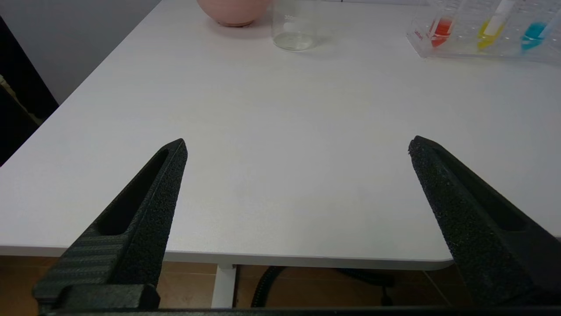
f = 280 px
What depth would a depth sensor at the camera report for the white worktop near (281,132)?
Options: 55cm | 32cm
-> 32cm
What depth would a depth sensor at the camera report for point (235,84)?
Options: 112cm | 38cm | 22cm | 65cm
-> 38cm
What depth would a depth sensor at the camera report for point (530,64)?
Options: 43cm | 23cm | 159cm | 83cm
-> 43cm
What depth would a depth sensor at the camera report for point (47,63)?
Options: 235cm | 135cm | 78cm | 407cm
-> 78cm
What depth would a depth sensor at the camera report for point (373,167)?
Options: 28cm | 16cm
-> 28cm
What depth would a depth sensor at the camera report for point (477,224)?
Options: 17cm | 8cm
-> 8cm
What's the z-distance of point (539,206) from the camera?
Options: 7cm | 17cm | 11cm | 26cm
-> 26cm
